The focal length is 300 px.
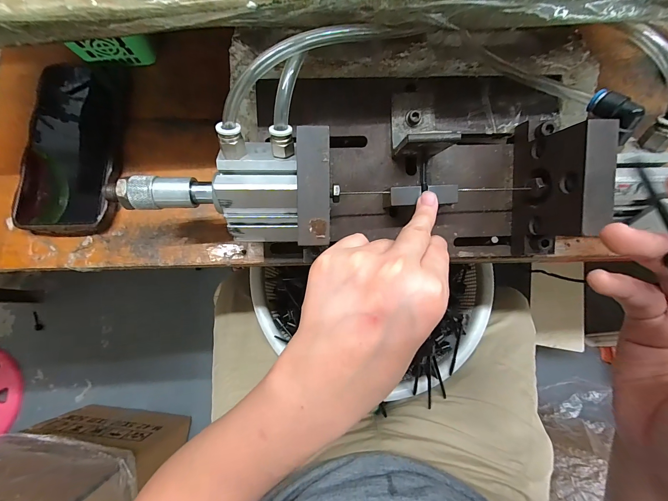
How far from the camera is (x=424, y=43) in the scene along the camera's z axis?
25.9cm

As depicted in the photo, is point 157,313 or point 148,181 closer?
point 148,181

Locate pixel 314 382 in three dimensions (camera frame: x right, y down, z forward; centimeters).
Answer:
(-1.0, 6.6, 14.9)

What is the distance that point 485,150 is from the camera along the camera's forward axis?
0.822 ft

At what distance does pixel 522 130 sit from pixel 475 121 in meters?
0.036

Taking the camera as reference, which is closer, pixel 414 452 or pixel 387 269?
pixel 387 269

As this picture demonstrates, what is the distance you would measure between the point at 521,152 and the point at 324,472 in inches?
13.91

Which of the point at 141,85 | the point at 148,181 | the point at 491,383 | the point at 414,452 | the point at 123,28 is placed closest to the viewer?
the point at 123,28

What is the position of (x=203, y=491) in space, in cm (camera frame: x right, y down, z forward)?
(-7.7, 14.3, 17.8)

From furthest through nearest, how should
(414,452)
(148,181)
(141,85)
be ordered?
(414,452)
(141,85)
(148,181)

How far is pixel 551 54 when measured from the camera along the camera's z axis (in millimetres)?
262

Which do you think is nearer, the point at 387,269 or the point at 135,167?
the point at 387,269

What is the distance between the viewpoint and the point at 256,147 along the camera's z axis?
0.645ft

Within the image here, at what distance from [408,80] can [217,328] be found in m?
0.438

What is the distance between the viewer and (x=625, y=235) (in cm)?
13.0

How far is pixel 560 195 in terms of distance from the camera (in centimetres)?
20.6

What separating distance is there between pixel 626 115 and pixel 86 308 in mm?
1218

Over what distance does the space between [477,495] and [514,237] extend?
272 mm

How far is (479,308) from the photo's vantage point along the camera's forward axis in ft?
1.502

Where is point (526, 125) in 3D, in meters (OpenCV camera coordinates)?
(0.150, -0.097, 0.234)

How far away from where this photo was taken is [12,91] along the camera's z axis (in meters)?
0.293

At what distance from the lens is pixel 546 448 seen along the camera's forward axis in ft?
1.245

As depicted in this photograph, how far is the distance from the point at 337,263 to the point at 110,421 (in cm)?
95.6
